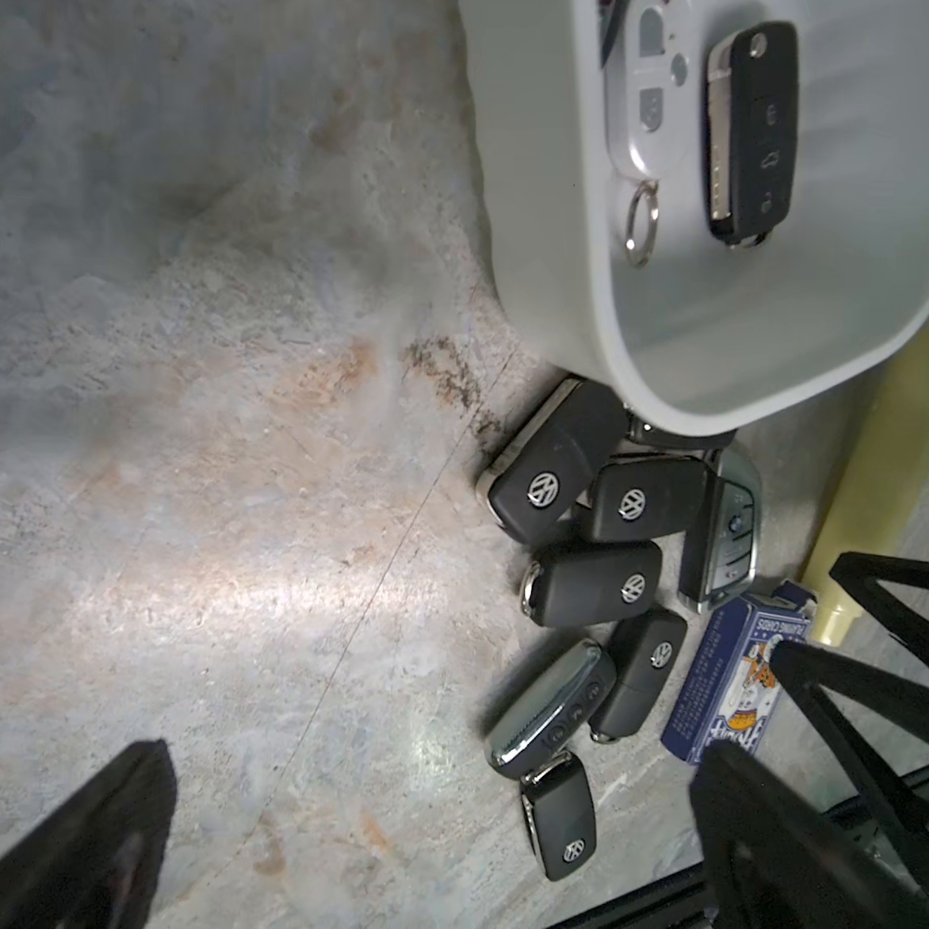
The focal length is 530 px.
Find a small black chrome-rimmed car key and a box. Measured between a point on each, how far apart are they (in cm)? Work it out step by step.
Small black chrome-rimmed car key: at (646, 643), depth ≈ 24.5 cm
Box: at (731, 693), depth ≈ 28.3 cm
Offset across the image ≈ 7.1 cm
Depth offset = 28.3 − 24.5 = 3.8 cm
Total distance = √(offset across the image² + depth offset²) = √(7.1² + 3.8²) = 8.1 cm
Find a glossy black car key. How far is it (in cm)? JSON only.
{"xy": [556, 792], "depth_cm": 24.9}
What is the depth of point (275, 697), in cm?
18.7
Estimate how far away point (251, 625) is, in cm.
17.6
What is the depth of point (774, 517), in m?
0.291
